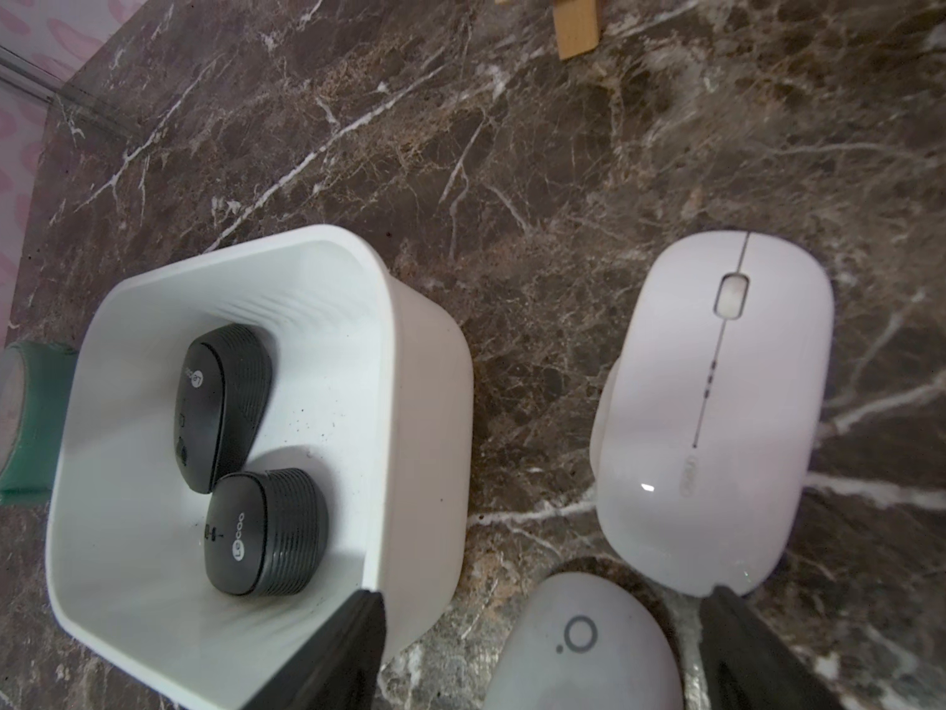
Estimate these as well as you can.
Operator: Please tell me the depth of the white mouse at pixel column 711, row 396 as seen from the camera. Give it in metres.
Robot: 0.121 metres.
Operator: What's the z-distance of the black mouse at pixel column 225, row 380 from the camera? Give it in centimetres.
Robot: 24.0 centimetres.
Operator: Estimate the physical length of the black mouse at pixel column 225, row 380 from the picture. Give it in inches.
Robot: 3.9 inches.
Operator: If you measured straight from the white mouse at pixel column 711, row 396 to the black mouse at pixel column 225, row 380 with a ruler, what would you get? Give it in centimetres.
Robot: 25.7 centimetres.
